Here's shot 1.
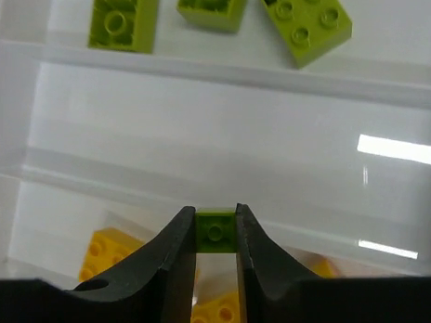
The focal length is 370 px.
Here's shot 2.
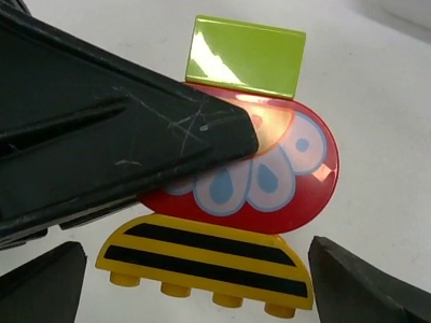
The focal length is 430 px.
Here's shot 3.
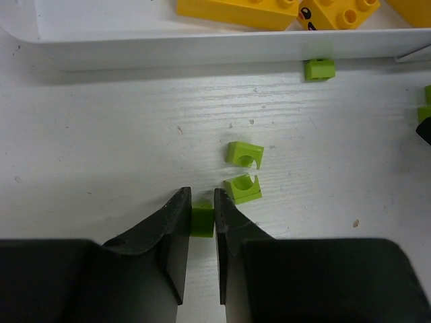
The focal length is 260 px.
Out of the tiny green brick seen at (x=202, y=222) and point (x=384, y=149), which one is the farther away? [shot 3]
Point (x=384, y=149).
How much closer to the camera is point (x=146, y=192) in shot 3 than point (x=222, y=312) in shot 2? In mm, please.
85 mm.
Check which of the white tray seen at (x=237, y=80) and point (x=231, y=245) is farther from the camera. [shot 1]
The white tray seen at (x=237, y=80).
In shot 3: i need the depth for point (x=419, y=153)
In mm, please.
182 mm.
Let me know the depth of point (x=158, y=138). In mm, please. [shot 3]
149 mm.
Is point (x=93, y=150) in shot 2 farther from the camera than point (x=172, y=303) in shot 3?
Yes.
